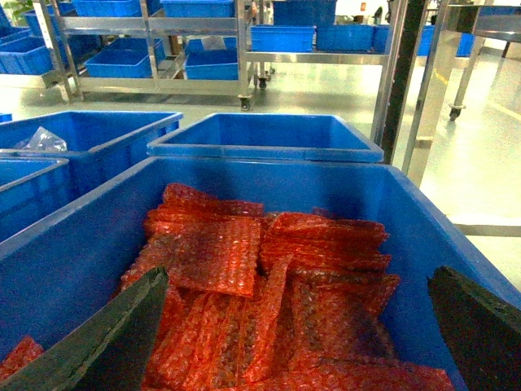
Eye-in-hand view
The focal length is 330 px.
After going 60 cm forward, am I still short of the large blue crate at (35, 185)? No
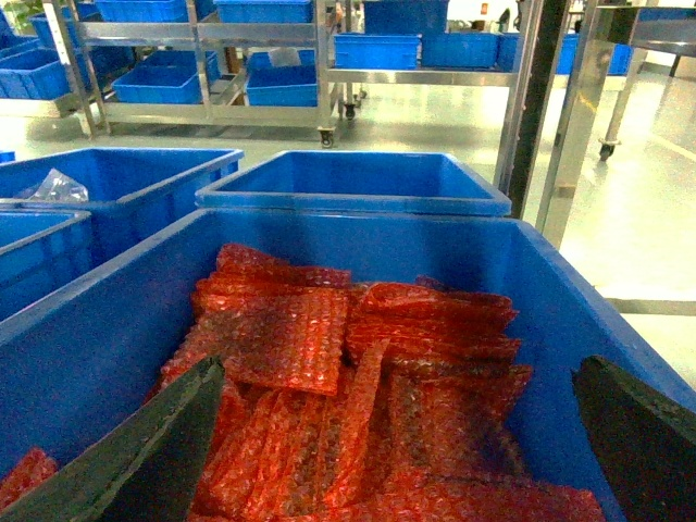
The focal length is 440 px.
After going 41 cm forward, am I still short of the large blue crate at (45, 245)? No
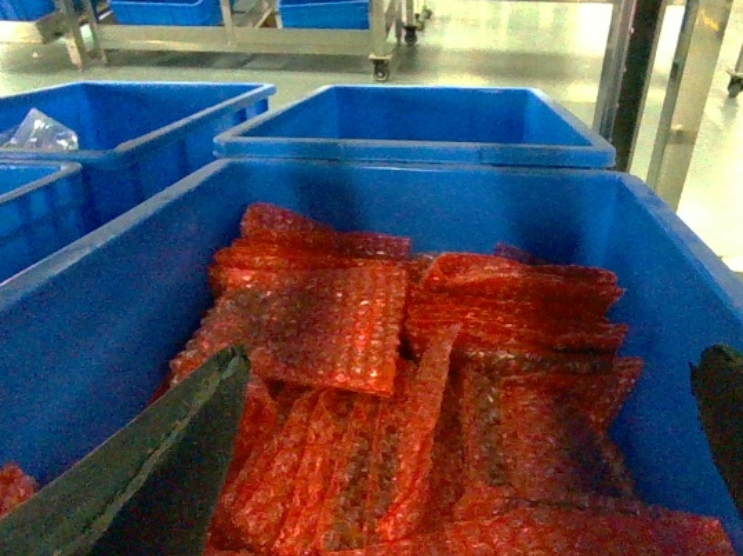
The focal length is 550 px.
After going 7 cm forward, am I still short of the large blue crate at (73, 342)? Yes
